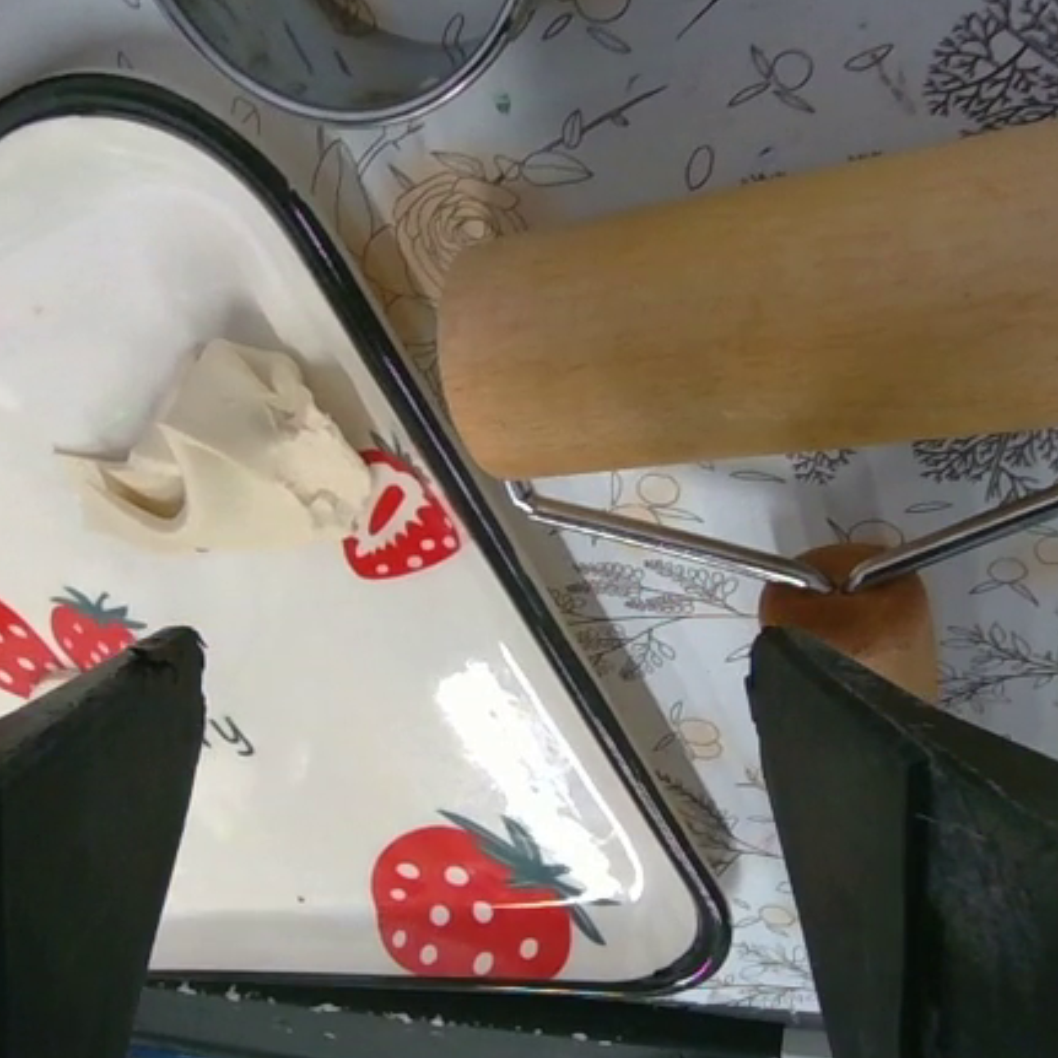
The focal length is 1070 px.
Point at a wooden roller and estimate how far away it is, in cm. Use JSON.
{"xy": [791, 290], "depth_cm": 13.8}
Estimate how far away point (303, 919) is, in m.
0.363
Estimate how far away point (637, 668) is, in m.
0.241
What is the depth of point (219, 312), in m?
0.216
